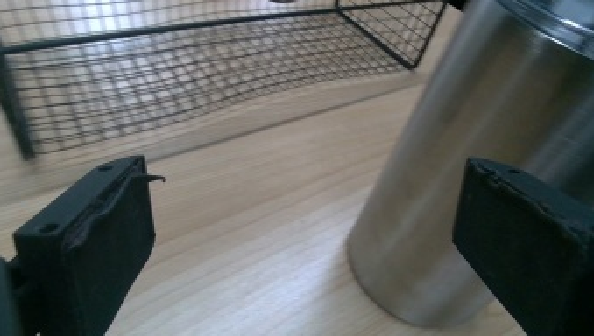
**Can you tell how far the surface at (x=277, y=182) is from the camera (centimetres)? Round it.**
About 27 centimetres.

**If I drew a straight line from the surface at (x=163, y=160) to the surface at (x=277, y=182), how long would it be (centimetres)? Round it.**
About 8 centimetres.

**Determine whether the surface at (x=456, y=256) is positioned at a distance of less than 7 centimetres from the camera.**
No.

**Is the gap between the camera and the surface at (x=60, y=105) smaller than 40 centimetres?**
Yes.

